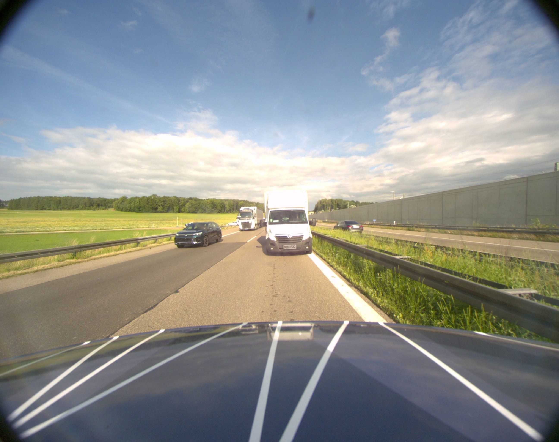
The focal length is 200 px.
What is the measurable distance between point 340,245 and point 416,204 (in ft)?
121

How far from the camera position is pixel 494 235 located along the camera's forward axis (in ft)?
56.6

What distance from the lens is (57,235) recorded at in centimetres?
4300

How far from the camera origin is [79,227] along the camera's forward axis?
60121mm

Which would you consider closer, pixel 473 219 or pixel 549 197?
pixel 549 197

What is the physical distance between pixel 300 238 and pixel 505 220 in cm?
2758

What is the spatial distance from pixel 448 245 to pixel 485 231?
398 inches

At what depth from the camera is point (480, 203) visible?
2442 cm

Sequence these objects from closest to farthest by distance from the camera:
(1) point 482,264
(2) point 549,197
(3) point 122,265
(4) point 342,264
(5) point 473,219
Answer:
(1) point 482,264 < (4) point 342,264 < (3) point 122,265 < (2) point 549,197 < (5) point 473,219

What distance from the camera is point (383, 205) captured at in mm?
47144

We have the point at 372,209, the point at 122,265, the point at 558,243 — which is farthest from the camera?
the point at 372,209

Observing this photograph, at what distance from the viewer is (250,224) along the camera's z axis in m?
30.7

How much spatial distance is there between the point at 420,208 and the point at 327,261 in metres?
36.3

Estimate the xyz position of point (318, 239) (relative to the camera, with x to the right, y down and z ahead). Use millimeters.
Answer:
(2099, 912, 10929)

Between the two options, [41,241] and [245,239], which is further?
[41,241]

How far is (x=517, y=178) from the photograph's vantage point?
2060cm

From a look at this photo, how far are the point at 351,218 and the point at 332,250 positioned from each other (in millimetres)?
64316

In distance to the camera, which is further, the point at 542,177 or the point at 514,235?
the point at 542,177

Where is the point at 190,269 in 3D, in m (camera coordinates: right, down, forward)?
(-3.23, 1.66, 7.03)

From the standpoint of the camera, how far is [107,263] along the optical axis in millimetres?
8812

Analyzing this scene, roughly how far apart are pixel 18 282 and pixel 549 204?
3546cm

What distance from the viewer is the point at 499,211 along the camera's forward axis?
879 inches

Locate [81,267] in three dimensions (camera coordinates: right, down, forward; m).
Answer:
(-8.34, 1.85, 8.24)
